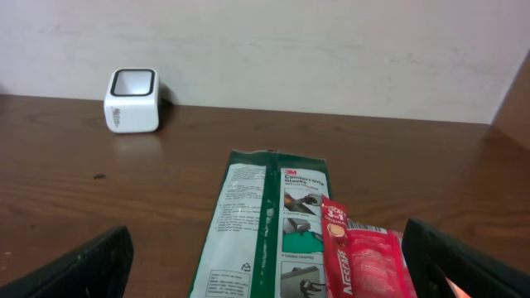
Query: In the real world, how wide is the small white scanner?
Result: 8.9cm wide.
Query: Camera-wise, the small white scanner or the barcode at pixel (354, 226), which is closer?
Result: The barcode, it seems.
